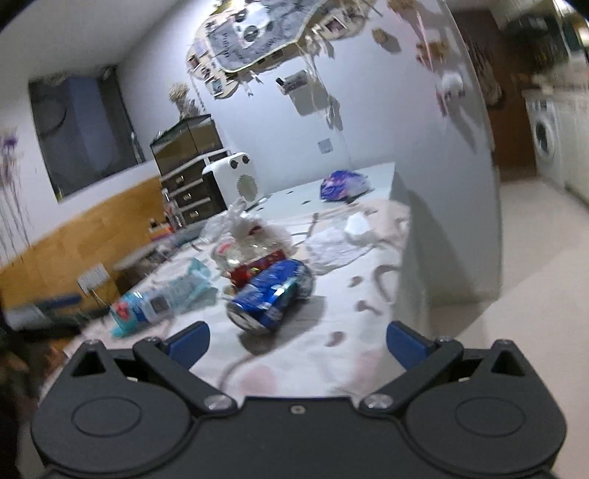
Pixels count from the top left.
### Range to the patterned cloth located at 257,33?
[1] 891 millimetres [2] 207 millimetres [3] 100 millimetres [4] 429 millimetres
[1] 891 millimetres

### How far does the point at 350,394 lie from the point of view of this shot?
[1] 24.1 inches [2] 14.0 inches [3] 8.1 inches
[3] 8.1 inches

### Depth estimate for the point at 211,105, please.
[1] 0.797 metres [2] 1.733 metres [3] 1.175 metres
[3] 1.175 metres

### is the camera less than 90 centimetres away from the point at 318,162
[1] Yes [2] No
[2] No

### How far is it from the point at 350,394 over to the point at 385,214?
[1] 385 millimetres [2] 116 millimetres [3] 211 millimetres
[1] 385 millimetres

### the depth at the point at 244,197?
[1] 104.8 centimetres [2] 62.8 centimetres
[1] 104.8 centimetres

